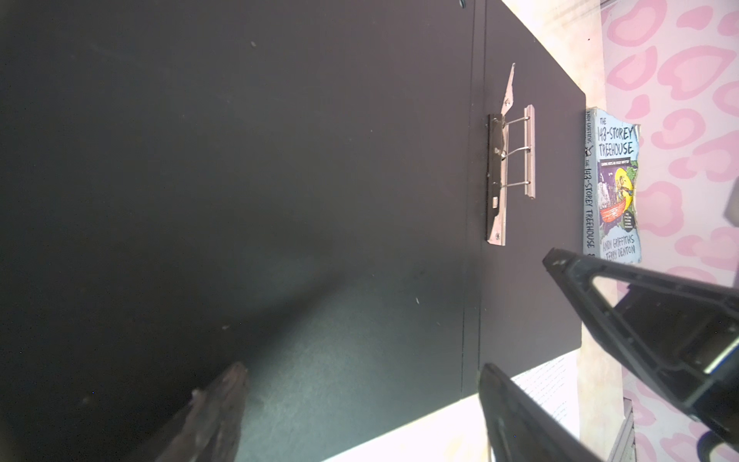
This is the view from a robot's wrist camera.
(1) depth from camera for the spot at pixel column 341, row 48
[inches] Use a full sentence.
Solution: The spot at pixel column 341, row 48 is at a depth of 5.1 inches.
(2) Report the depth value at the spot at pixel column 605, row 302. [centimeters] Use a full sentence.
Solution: The range from the camera to the spot at pixel column 605, row 302 is 15.4 centimeters.
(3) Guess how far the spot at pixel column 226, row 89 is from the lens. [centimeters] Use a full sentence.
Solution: Seen from the camera, the spot at pixel column 226, row 89 lies at a depth of 9.8 centimeters.
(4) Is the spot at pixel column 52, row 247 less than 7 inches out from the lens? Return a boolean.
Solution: true
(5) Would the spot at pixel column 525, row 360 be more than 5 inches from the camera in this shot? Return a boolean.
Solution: true
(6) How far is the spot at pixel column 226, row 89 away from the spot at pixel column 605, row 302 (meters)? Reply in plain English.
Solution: Straight-line distance, the spot at pixel column 226, row 89 to the spot at pixel column 605, row 302: 0.223 meters.
